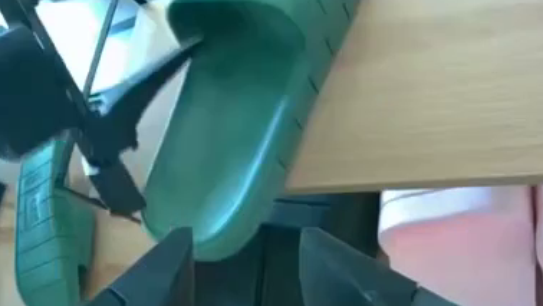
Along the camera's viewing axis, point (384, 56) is 11.1 inches out.
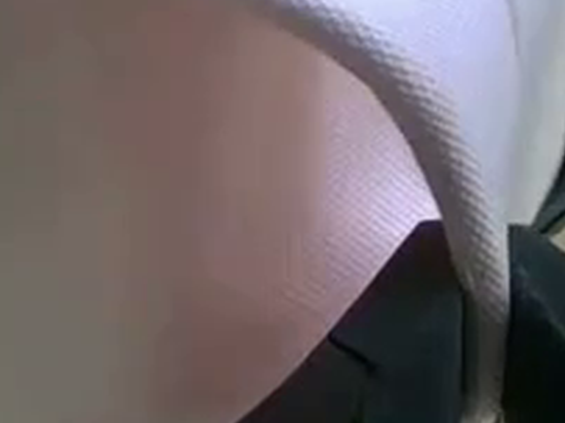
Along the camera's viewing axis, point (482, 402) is 3.6 inches out.
